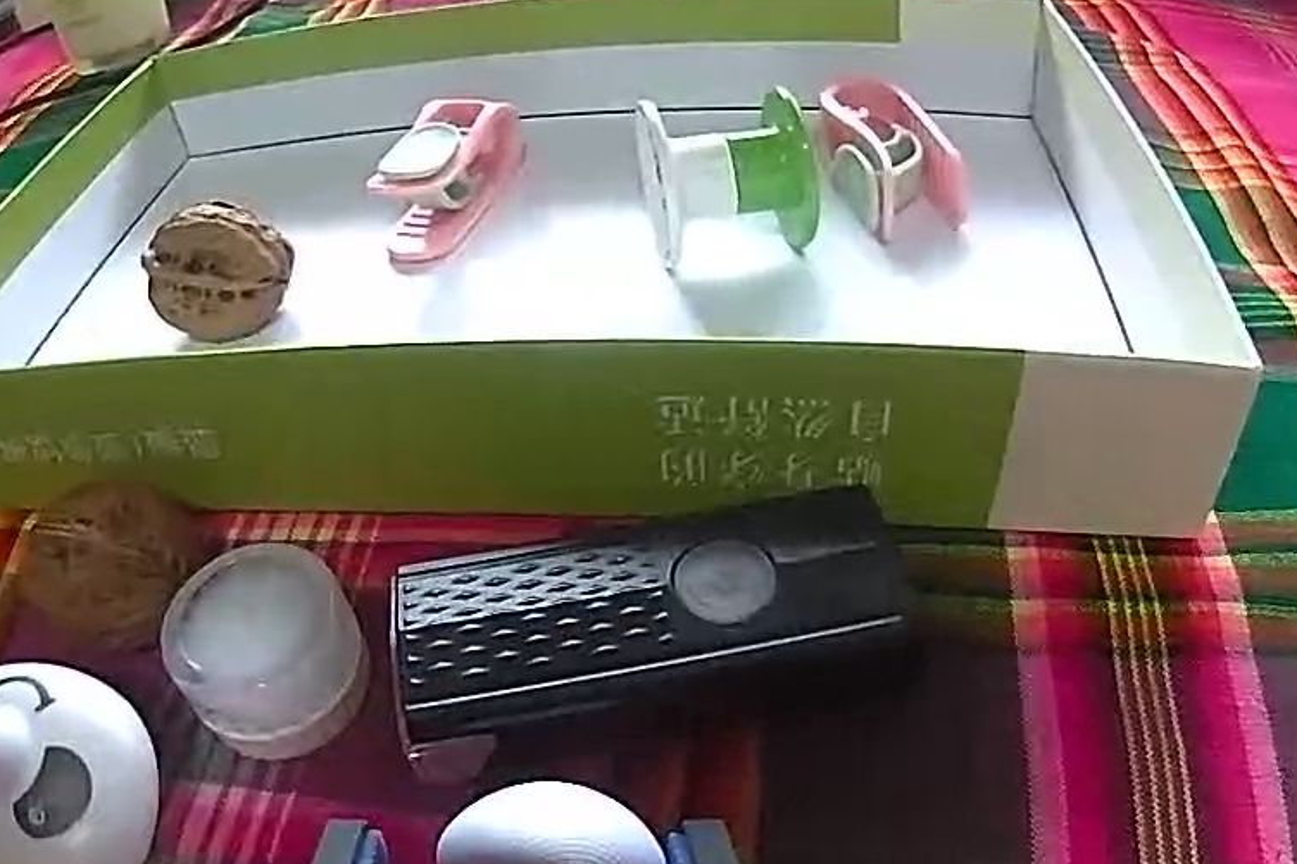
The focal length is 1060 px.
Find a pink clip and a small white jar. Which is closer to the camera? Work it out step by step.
Pink clip: at (449, 169), depth ≈ 21.5 cm
Small white jar: at (264, 649), depth ≈ 14.2 cm
Depths: 14.2 < 21.5
Closer to the camera: small white jar
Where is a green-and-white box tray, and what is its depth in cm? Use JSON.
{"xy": [454, 433], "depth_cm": 15.8}
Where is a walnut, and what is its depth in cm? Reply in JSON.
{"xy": [216, 264], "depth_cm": 20.5}
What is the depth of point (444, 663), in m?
0.129
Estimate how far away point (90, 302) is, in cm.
24.2
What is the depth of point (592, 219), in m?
0.226
